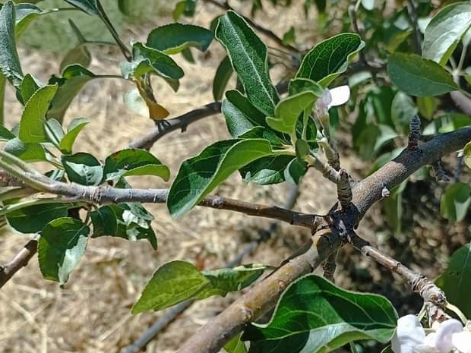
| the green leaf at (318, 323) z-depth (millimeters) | 477 |
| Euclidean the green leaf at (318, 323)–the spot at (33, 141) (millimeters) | 199 |
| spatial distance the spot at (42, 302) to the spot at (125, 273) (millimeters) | 129 |
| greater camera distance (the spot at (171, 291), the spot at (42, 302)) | spot at (42, 302) |
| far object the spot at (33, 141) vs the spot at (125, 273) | spot at (125, 273) |
